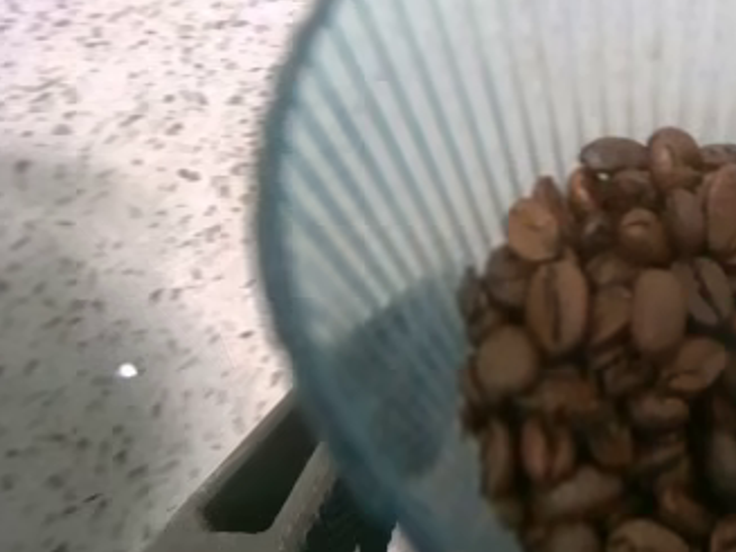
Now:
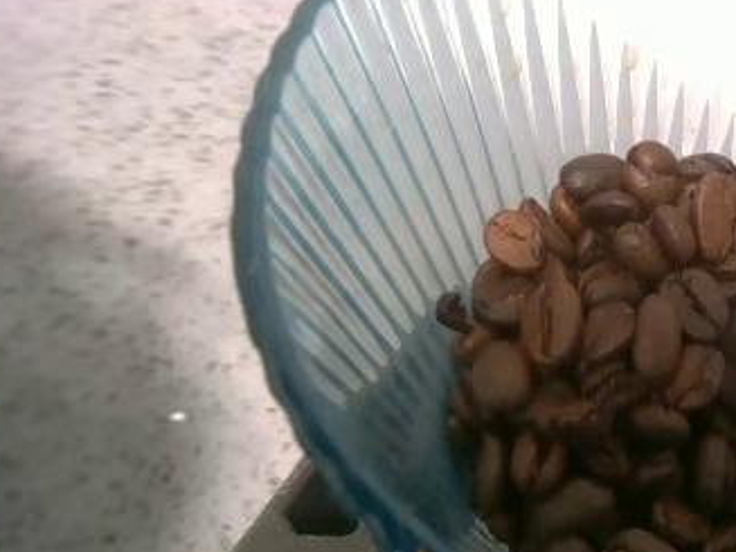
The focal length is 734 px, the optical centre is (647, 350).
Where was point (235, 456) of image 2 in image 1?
[210, 406]
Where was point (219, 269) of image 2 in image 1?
[144, 171]
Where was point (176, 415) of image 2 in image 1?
[120, 370]
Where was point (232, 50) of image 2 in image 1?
out of view
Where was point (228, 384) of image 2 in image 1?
[183, 313]
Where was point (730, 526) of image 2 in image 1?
moved
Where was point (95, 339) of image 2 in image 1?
out of view
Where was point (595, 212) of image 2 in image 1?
moved
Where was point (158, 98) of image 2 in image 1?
out of view
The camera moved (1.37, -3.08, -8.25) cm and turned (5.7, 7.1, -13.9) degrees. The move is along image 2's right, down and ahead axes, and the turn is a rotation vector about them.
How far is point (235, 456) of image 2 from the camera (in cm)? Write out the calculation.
Same point in image 1: (210, 406)
Lens distortion: small
Corrected for the turn = (210, 406) rotated by (-5.7, -7.1, 13.9) degrees = (64, 359)
Parallax in x = 64 - 235 = -171 px
Pixels from centre = 64 - 647 = -583 px
Depth = (focal length * move right - pixels from centre * move ahead) / parallax = (734 * 1.37 - (-583) * (-8.25)) / (-171) = (1005.58 - 4809.75) / (-171) = -3804.17 / (-171) = 22.2 cm
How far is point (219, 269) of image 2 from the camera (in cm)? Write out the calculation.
Same point in image 1: (144, 171)
Lens distortion: small
Corrected for the turn = (144, 171) rotated by (-5.7, -7.1, 13.9) degrees = (71, 100)
Parallax in y = 100 - 269 = -169 px
Pixels from centre = 100 - 350 = -250 px
Depth = (focal length * move down - pixels from centre * move ahead) / parallax = (734 * (-3.08) - (-250) * (-8.25)) / (-169) = (-2260.72 - 2062.5) / (-169) = -4323.22 / (-169) = 25.6 cm
